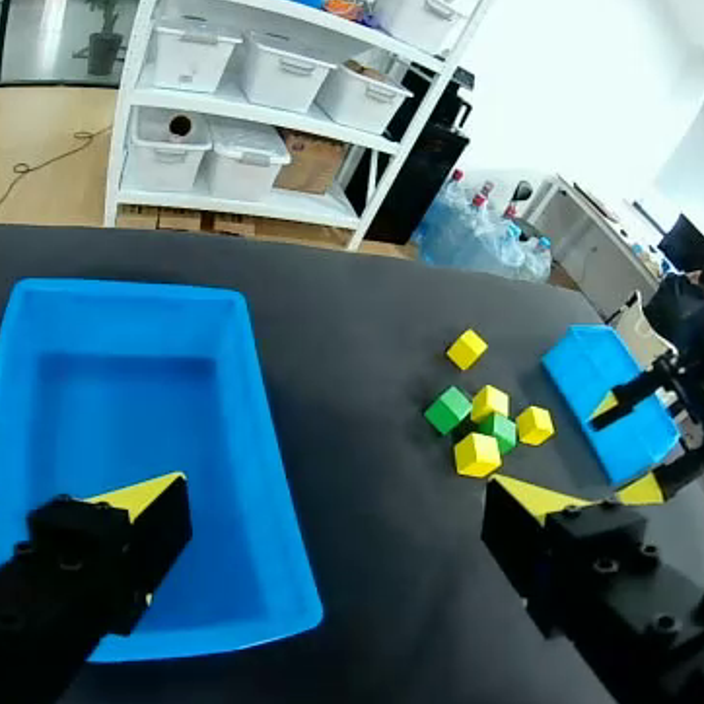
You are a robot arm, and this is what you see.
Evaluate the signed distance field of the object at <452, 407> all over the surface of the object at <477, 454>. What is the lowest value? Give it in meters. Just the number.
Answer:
0.016
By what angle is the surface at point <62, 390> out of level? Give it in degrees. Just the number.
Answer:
0
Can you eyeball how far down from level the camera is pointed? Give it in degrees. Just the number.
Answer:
42
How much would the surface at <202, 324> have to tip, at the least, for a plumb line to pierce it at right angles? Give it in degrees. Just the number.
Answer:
87
